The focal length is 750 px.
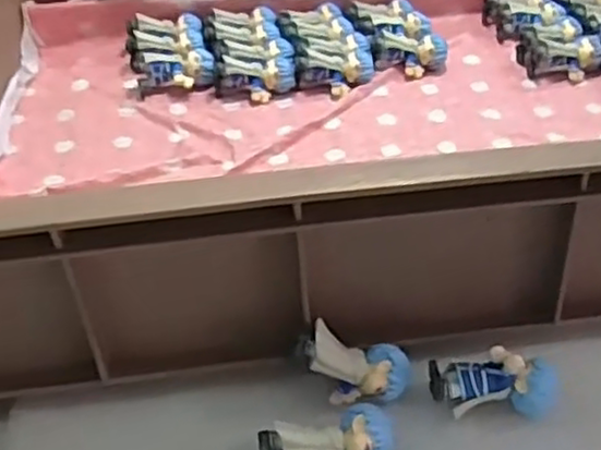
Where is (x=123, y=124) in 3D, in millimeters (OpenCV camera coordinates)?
(-131, -76, 579)

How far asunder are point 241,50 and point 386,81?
0.395ft

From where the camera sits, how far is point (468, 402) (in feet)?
1.212

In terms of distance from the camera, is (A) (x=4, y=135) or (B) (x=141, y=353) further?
(A) (x=4, y=135)

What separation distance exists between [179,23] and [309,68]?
0.128m

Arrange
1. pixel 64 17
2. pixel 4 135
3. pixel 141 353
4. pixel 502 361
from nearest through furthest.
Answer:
pixel 502 361, pixel 141 353, pixel 4 135, pixel 64 17

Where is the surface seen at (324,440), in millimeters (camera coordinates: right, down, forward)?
(12, 99, 347)

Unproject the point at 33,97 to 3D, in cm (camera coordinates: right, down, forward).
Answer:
(-20.7, -10.1, 60.7)

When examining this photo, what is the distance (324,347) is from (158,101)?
0.307m

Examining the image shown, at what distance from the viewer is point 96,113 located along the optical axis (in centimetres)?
59.0

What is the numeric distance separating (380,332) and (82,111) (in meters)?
0.305

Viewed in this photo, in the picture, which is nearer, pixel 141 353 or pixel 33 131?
pixel 141 353

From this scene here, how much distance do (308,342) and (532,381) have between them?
0.113 meters

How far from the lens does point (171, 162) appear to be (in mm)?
537

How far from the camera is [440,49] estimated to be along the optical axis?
0.602 m

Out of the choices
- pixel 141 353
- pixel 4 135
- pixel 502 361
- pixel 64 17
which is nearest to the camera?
pixel 502 361

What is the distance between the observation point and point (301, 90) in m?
0.603

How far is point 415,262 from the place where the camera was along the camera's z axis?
408 mm

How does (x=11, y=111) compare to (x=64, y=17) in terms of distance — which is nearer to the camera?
(x=11, y=111)

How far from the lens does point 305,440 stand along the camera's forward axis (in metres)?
0.346

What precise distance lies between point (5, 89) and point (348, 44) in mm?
264

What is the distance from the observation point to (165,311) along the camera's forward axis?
39.9cm

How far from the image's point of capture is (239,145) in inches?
21.72
